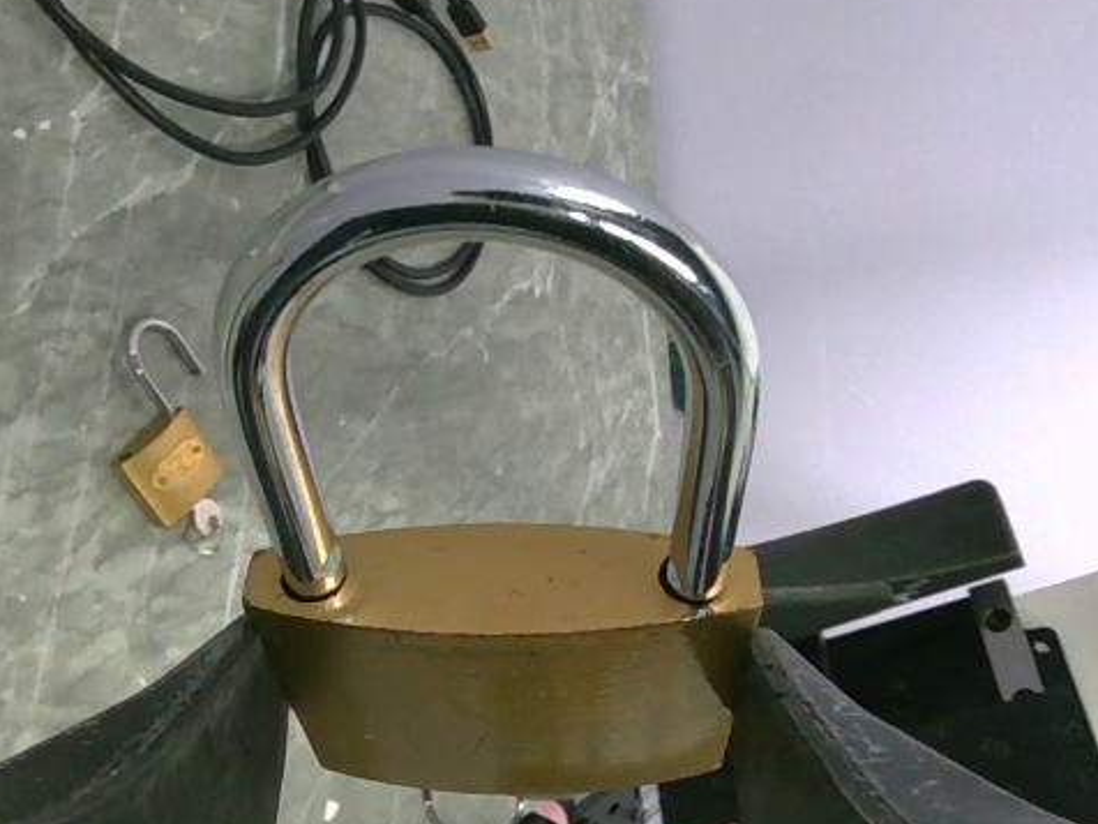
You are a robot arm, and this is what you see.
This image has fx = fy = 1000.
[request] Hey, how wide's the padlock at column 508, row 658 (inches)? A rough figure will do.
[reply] around 2 in
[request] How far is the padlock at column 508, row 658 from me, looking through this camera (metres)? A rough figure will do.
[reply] around 0.12 m
